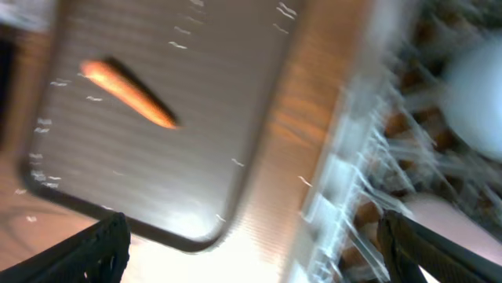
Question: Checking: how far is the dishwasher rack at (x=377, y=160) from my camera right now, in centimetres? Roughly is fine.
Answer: 29

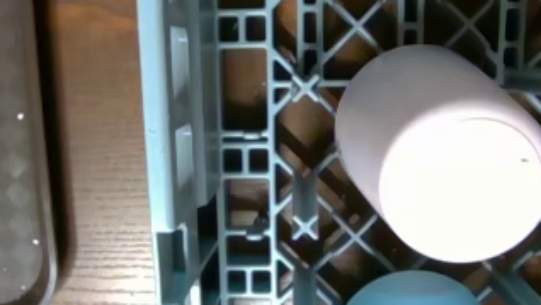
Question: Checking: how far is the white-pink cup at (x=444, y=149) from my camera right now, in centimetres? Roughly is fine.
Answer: 17

